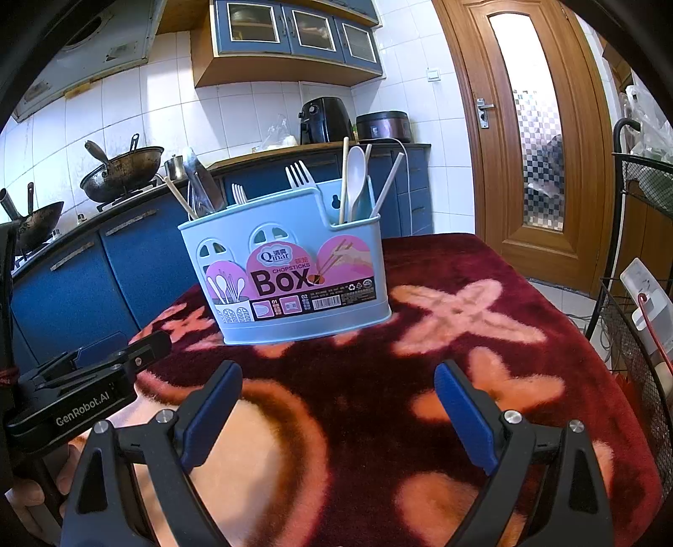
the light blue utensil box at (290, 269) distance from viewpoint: 22.4 centimeters.
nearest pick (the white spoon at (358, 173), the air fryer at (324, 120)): The white spoon.
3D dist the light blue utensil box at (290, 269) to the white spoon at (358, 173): 11.5 centimeters.
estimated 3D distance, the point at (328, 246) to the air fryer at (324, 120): 110.5 centimeters.
